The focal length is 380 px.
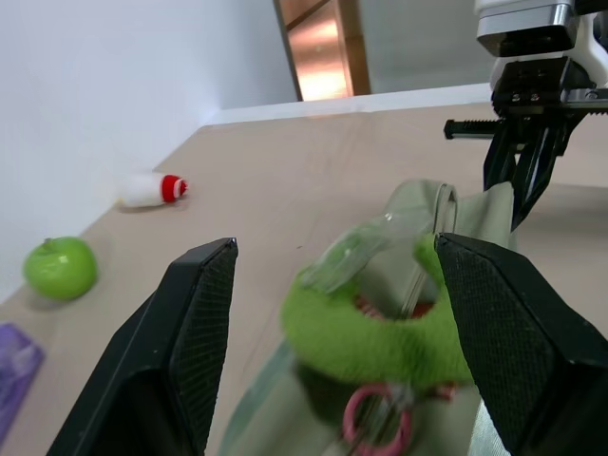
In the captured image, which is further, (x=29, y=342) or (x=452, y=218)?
(x=29, y=342)

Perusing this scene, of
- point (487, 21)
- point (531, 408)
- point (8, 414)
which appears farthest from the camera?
point (8, 414)

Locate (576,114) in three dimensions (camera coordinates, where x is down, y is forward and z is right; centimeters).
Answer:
(-7.0, 22.6, 16.6)

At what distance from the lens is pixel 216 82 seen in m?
0.896

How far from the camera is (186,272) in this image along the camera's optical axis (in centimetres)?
7.5

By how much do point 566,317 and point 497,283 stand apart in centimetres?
1.3

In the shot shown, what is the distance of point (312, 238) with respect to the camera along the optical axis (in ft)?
1.435

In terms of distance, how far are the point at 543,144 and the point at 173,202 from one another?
51.1cm

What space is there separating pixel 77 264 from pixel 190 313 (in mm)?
454

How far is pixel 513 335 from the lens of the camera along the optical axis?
6.7 centimetres

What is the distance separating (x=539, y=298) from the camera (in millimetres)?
66

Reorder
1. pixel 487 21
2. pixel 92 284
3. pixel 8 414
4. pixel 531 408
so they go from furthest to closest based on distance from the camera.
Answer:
pixel 92 284, pixel 8 414, pixel 487 21, pixel 531 408

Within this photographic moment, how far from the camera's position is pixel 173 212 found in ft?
1.874

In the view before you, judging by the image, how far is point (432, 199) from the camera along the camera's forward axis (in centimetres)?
22.0

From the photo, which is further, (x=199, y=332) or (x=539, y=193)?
(x=539, y=193)

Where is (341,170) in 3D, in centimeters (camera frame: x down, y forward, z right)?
(-8.6, 54.8, 5.3)

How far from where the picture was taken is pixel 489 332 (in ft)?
0.247

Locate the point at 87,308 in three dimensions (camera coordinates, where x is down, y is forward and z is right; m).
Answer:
(0.094, 0.438, -0.258)

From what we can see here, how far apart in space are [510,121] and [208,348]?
0.797 feet

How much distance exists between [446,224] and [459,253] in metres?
0.131

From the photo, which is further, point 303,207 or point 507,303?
point 303,207

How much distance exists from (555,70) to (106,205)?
641mm

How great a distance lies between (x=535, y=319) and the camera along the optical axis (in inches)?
2.45
